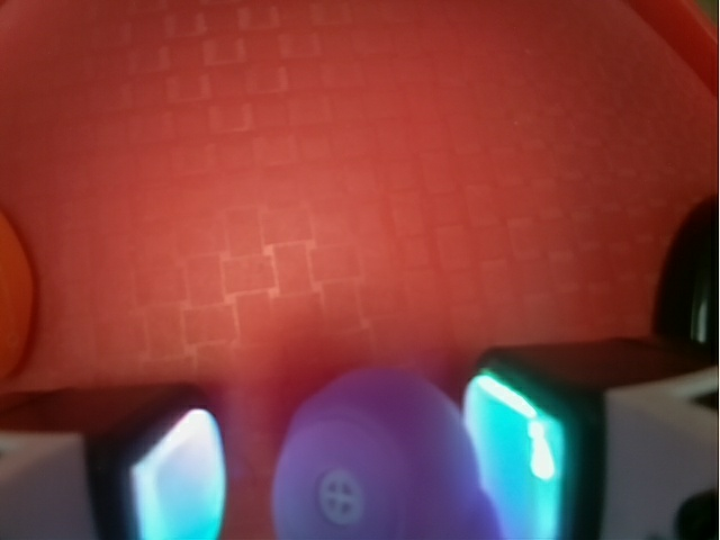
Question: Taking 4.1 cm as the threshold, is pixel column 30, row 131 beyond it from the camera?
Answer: Yes

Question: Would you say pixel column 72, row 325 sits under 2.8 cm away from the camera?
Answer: No

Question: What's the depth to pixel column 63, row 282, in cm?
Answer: 6.9 cm

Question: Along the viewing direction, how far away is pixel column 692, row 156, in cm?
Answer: 9.0 cm

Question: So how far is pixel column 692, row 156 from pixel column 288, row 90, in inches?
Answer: 4.2 in

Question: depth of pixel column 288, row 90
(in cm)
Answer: 7.9 cm

